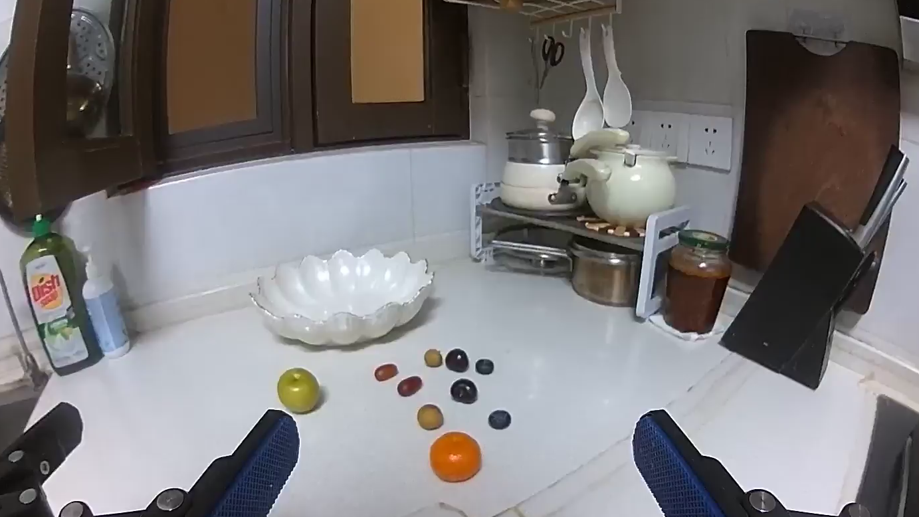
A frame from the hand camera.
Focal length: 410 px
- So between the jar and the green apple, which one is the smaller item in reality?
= green apple
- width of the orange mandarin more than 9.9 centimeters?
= No.
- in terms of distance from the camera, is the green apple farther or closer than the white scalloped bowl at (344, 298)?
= closer
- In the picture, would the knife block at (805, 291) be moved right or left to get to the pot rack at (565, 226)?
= left
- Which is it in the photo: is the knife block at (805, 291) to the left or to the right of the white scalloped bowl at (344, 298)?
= right
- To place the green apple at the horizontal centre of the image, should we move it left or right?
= right
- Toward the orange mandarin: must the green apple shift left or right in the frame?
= right
